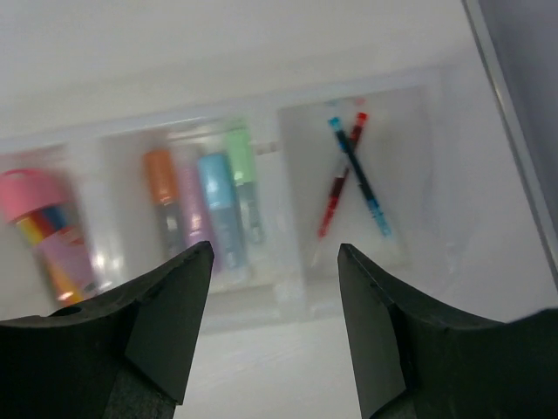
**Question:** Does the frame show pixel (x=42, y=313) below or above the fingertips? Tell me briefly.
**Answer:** Pixel (x=42, y=313) appears below the fingertips in the frame.

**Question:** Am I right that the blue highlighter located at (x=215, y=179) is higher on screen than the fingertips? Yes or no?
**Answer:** Yes.

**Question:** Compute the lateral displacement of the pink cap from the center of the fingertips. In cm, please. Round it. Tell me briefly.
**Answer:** Best guess: 20 centimetres left.

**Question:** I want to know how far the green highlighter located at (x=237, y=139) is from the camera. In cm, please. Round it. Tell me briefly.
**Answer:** 29 centimetres or so.

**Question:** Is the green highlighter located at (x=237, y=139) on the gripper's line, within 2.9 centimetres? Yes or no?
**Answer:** No.

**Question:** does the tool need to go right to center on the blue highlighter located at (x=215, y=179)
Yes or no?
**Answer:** No.

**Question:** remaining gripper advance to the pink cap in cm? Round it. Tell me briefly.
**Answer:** 10 centimetres.

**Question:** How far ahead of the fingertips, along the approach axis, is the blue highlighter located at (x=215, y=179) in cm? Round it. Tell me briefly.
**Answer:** Looks like 12 centimetres.

